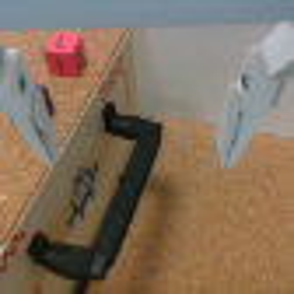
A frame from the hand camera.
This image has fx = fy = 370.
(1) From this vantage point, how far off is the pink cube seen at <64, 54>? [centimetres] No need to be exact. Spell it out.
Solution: Forty-one centimetres
